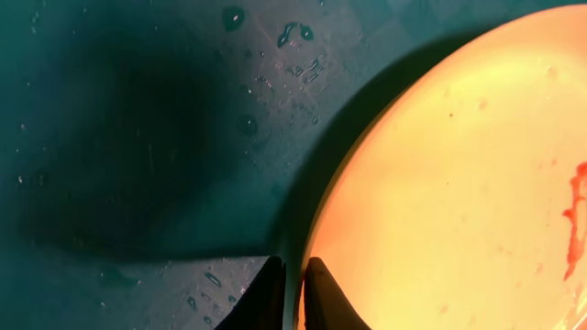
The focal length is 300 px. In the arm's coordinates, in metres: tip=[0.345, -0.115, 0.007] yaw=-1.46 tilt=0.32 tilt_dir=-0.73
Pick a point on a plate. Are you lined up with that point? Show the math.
Plate: pixel (459, 183)
Going straight down, the gripper lands at: (284, 251)
Offset right in the image ~ 0.070 m
Offset up in the image ~ 0.021 m
Image right, in the arm's axes = (cos(yaw), sin(yaw)) = (cos(-1.46), sin(-1.46)) = (0.111, -0.994)
Image up, in the arm's axes = (-sin(yaw), cos(yaw)) = (0.994, 0.111)
Move = offset right * image right + offset up * image up = 0.070 * (0.111, -0.994) + 0.021 * (0.994, 0.111) = (0.029, -0.067) m
New position = tip + move = (0.345, -0.115) + (0.029, -0.067) = (0.374, -0.182) m
Distance to move = sqrt(0.029**2 + (-0.067)**2) = 0.073 m
Lined up (within 0.02 m)? 0.073 >= 0.02, so no
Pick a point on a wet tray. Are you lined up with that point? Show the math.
Wet tray: pixel (138, 137)
Going straight down, the gripper lands at: (284, 251)
Offset right in the image ~ -0.044 m
Offset up in the image ~ 0.042 m
Image right, in the arm's axes = (cos(yaw), sin(yaw)) = (cos(-1.46), sin(-1.46)) = (0.111, -0.994)
Image up, in the arm's axes = (-sin(yaw), cos(yaw)) = (0.994, 0.111)
Move = offset right * image right + offset up * image up = -0.044 * (0.111, -0.994) + 0.042 * (0.994, 0.111) = (0.037, 0.048) m
New position = tip + move = (0.345, -0.115) + (0.037, 0.048) = (0.382, -0.067) m
Distance to move = sqrt(0.037**2 + 0.048**2) = 0.061 m
Lined up (within 0.02 m)? 0.061 >= 0.02, so no
